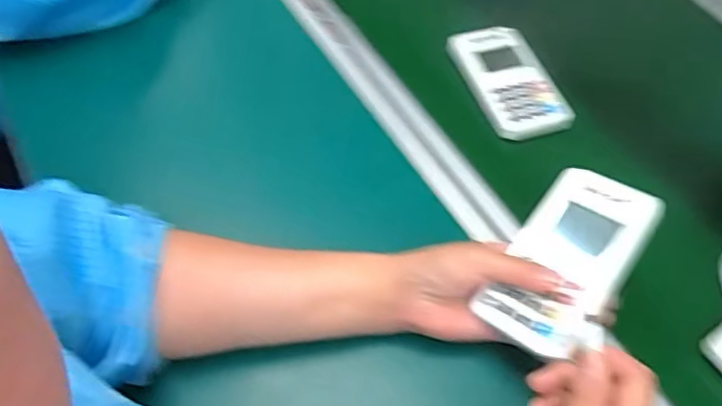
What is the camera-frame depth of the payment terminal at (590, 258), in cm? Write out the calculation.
Edge pixels: (609, 177), (523, 350)
Actual size across the view ≈ 13.9 cm
Apparent size = sqrt((609 - 523)^2 + (350 - 177)^2) = 193 px
Focal length ≈ 600 px
Distance = focal length * actual size / apparent size = 600 * 13.9 / 193 = 43.2 cm
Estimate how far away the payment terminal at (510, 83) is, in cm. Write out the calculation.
Edge pixels: (477, 30), (543, 136)
Actual size across the view ≈ 12.9 cm
Apparent size = sqrt((543 - 477)^2 + (136 - 30)^2) = 125 px
Distance = focal length * actual size / apparent size = 600 * 12.9 / 125 = 61.9 cm
